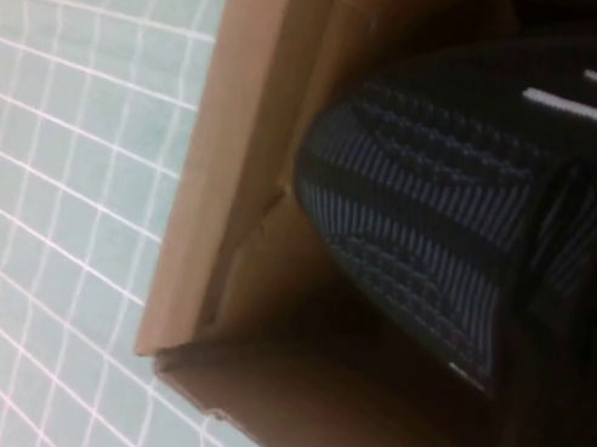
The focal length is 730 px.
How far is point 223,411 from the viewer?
226mm

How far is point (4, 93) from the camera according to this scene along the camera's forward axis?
24.91 inches

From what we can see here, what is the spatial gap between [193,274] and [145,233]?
249 mm

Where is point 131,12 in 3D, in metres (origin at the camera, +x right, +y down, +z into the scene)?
(-0.115, -0.146, 0.519)

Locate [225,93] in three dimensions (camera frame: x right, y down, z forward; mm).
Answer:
(-24, -42, 239)

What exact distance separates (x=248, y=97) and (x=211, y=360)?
91 millimetres

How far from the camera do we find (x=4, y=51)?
0.64 metres

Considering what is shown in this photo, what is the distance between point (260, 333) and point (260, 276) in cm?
2.6

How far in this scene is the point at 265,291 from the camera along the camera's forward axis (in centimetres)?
26.6

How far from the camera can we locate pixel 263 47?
230 millimetres

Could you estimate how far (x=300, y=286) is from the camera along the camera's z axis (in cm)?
28.1

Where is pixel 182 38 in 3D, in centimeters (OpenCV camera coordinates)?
(-7.4, -11.9, 47.8)

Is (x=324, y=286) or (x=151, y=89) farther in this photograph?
(x=151, y=89)

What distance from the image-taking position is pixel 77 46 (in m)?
0.56

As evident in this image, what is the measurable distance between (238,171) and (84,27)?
0.37 metres

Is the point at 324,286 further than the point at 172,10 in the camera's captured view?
No

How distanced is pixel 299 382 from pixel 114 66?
339 millimetres

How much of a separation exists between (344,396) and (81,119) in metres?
0.36

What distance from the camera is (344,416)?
0.814 feet

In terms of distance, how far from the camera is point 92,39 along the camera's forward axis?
549 mm

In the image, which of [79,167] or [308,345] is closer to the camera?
[308,345]
